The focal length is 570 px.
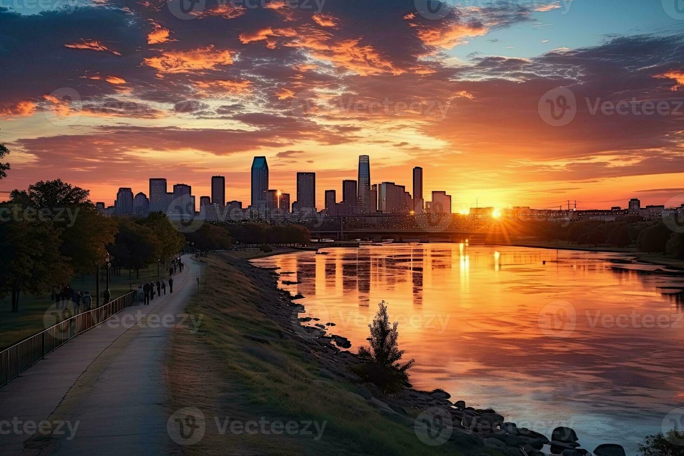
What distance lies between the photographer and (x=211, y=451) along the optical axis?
542 inches

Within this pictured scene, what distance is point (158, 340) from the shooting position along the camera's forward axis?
87.4 feet

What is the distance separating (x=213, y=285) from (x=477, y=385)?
32733mm

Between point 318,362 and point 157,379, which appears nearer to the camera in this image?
point 157,379

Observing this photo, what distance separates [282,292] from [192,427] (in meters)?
60.4

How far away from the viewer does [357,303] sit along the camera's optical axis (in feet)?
216

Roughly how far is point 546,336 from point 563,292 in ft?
98.2

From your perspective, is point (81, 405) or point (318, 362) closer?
point (81, 405)

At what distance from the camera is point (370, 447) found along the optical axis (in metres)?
16.9

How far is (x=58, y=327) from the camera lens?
24.8m

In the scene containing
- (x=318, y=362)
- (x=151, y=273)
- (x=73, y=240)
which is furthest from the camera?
(x=151, y=273)

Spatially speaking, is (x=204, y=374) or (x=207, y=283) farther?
(x=207, y=283)

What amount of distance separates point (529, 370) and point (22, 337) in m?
28.0

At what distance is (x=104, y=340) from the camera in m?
26.2

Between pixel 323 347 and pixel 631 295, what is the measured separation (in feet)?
157

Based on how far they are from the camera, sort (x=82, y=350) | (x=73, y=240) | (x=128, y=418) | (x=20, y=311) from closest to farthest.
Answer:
(x=128, y=418) → (x=82, y=350) → (x=20, y=311) → (x=73, y=240)

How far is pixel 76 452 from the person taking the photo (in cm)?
1295

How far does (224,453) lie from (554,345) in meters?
34.3

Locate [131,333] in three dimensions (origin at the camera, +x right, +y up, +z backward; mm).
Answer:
(-10495, -5253, -28500)

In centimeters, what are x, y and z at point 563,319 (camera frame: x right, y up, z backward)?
(2084, -860, -5375)

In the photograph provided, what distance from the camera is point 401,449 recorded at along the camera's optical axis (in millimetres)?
17625

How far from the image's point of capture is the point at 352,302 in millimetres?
66812

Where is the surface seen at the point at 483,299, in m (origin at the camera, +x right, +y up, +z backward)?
(16.84, -8.52, -68.19)
